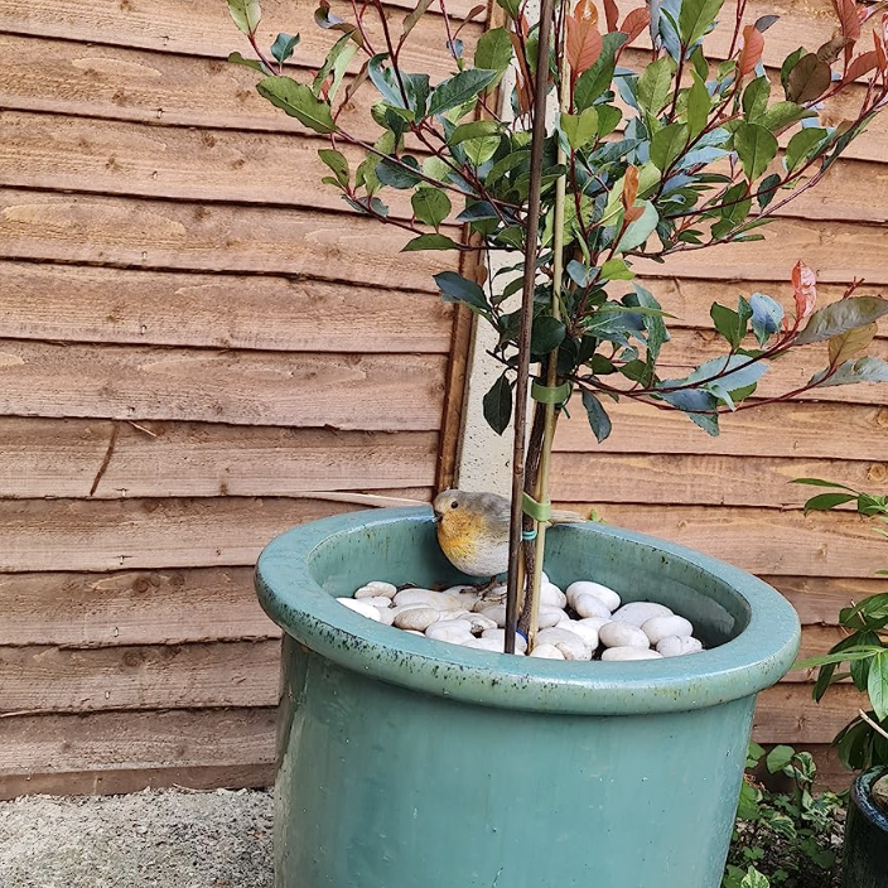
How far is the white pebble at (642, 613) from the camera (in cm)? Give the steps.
Opposite edges: (612, 614), (674, 614)
Physical size ≈ 8.6 cm
Apparent size = 674 - 612 = 62 px
Focal length ≈ 1270 px
Distance from the camera = focal length · physical size / apparent size = 1270 · 8.6 / 62 = 176.2 cm
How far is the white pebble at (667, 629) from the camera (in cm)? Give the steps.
Opposite edges: (644, 632), (692, 625)
Physical size ≈ 6.3 cm
Apparent size = √((692 - 644)² + (632 - 625)²) = 49 px
Distance from the camera = focal length · physical size / apparent size = 1270 · 6.3 / 49 = 163.3 cm
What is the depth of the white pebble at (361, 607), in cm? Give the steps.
Opposite edges: (338, 598), (381, 619)
Physical size ≈ 6.1 cm
Apparent size = √((381 - 338)² + (619 - 598)²) = 48 px
Distance from the camera = focal length · physical size / apparent size = 1270 · 6.1 / 48 = 161.4 cm
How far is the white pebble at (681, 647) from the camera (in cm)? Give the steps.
Opposite edges: (655, 648), (701, 644)
Physical size ≈ 6.0 cm
Apparent size = √((701 - 655)² + (648 - 644)²) = 46 px
Distance from the camera = focal length · physical size / apparent size = 1270 · 6.0 / 46 = 165.7 cm
